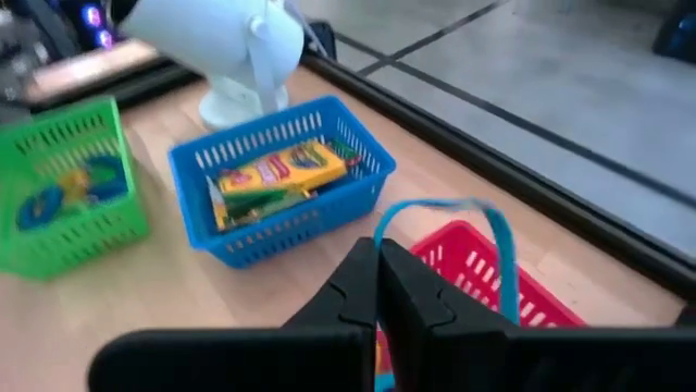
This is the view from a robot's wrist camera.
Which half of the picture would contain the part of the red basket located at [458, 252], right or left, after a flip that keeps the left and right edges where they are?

Right

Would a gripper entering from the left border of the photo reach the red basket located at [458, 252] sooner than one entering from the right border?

No

